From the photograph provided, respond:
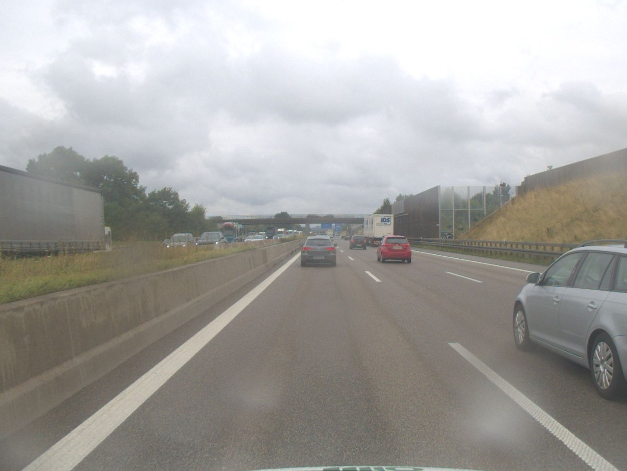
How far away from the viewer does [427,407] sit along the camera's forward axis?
571 cm

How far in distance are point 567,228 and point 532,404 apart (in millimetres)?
45038

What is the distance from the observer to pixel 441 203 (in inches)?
2985

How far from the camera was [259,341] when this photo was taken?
926 cm

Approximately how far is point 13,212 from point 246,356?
63.1 ft

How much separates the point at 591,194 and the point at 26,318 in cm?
5316

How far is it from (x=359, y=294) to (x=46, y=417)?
11.5 meters

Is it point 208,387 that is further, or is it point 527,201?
point 527,201

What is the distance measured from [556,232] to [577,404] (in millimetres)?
45961

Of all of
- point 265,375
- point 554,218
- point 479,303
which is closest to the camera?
point 265,375

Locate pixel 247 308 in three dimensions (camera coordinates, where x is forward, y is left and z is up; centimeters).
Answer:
(1310, 135, -144)

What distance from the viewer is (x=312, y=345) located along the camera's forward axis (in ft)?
29.1

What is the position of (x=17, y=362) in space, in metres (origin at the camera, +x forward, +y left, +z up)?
(5.20, 2.38, -0.97)

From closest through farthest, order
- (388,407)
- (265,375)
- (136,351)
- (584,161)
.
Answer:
(388,407) → (265,375) → (136,351) → (584,161)

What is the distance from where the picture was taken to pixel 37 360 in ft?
18.1

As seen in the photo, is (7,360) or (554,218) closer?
(7,360)

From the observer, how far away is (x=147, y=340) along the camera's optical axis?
8.52 meters

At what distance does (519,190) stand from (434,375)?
2957 inches

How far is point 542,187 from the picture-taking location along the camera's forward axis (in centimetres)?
7159

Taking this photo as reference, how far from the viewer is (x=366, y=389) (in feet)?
20.8

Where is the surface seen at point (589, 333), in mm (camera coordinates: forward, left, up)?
(6405, -2837, -957)

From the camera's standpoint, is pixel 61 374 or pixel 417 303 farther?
pixel 417 303

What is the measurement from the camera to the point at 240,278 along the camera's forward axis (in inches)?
729
